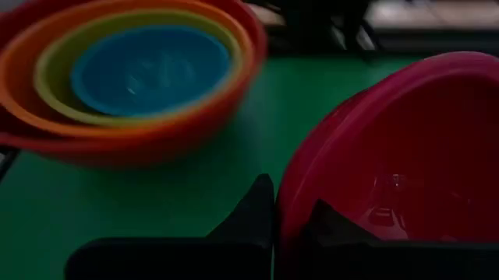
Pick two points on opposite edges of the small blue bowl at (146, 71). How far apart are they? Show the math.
Physical size ≈ 13.9 cm
Edge pixels: (73, 87), (228, 52)
Size in the image = √((228 − 73)² + (87 − 52)²) = 159 px
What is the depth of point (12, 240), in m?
0.223
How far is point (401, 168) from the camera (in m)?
0.124
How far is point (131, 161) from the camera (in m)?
0.189
